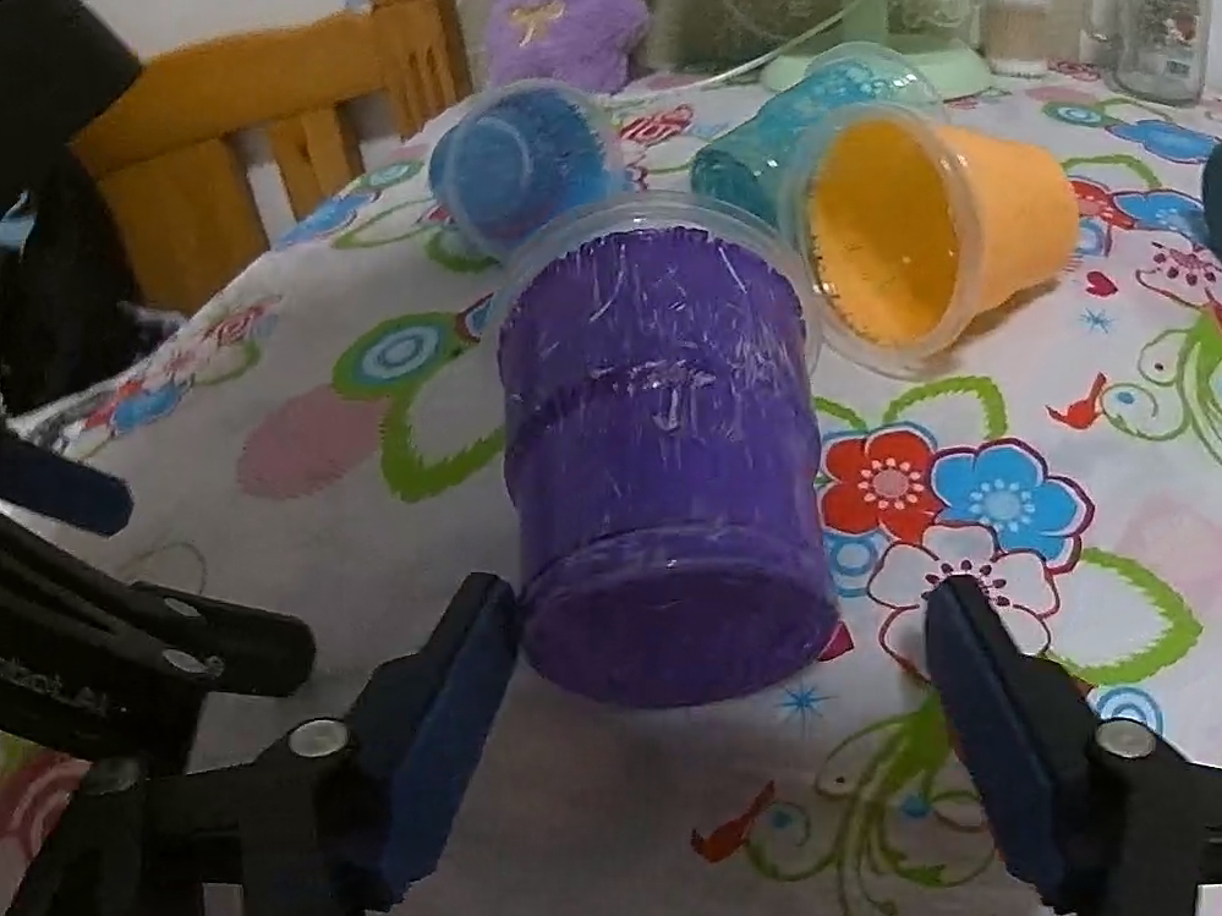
Towing the purple cup near (661, 344) and the blue cup near (531, 151) away from the lens together, is the purple cup near (661, 344) the trailing one?
=> yes
Were the two exactly the same model, which would appear tinier in this gripper's view, the purple cup near (661, 344) or the orange cup near (919, 228)?
=> the orange cup
If you crop this photo from the bottom edge upward, is the purple cup near (661, 344) the last of the two to be cut away, compared with the blue cup near (531, 151)?
=> no
When the orange cup near (919, 228) is dragged toward the photo's centre, which side of it trails, right or left?
=> right
In an unmirrored copy of the camera image, which side of the orange cup near (919, 228) would the blue cup near (531, 151) appear on: right or left?
=> left
